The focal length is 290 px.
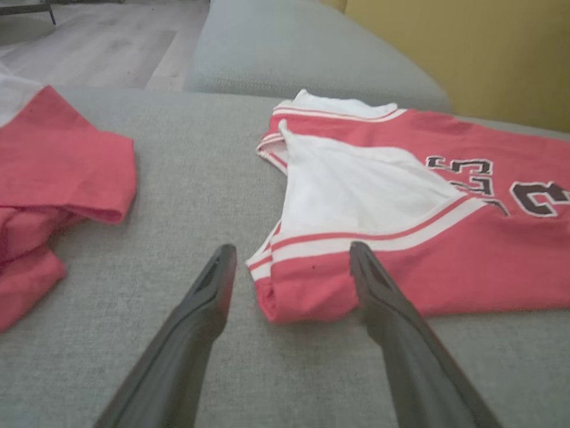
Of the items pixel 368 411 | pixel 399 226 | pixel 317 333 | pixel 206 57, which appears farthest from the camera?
pixel 206 57

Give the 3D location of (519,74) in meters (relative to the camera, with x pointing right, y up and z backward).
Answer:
(0.440, 0.264, -0.529)

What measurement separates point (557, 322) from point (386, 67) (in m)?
0.59

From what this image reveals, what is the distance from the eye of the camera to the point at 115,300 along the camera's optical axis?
0.475 feet

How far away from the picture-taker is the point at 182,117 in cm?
29.4

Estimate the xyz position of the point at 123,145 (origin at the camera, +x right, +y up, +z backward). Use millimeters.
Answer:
(-121, 51, -220)

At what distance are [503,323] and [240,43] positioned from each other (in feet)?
2.10

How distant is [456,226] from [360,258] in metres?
0.13

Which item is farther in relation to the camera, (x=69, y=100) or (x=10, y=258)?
(x=69, y=100)

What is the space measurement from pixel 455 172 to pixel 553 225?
0.281 feet

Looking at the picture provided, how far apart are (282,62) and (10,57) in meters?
1.55

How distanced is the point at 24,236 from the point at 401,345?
0.576 ft

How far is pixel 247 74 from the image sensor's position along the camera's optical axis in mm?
526

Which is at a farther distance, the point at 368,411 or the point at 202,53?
the point at 202,53

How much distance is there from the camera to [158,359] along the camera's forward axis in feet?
0.20

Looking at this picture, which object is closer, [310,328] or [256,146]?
[310,328]

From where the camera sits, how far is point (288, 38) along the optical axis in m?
0.64

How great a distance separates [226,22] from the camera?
2.394ft

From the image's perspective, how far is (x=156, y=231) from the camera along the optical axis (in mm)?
178

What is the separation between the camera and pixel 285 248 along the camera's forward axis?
146mm

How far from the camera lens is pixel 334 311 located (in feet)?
0.44

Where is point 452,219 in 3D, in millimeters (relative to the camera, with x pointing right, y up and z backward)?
(112, -4, -191)

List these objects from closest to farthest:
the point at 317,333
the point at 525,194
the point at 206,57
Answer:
the point at 317,333, the point at 525,194, the point at 206,57
